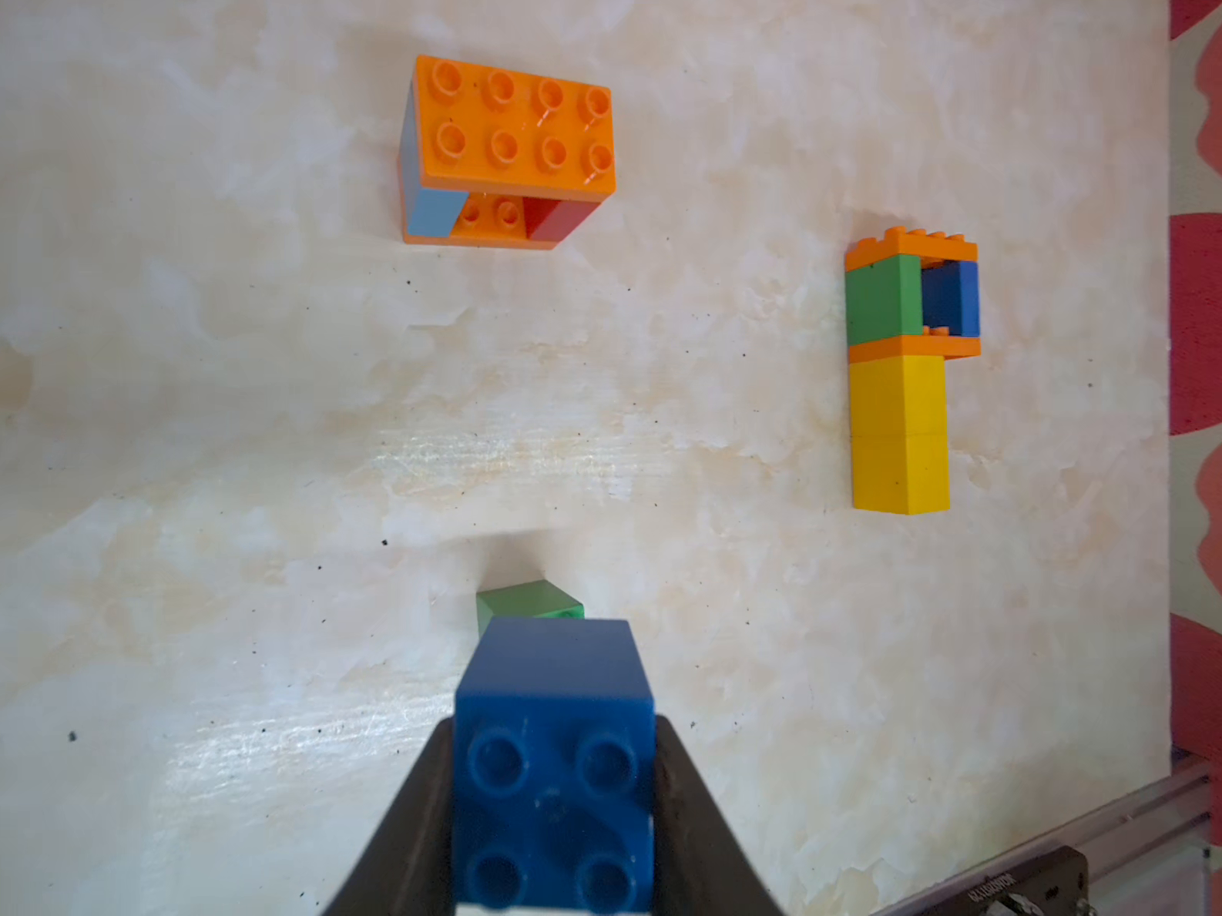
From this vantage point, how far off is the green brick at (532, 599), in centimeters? Around 20.1 cm
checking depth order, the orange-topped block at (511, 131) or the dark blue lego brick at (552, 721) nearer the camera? The dark blue lego brick
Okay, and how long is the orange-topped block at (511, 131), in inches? Around 2.5 in
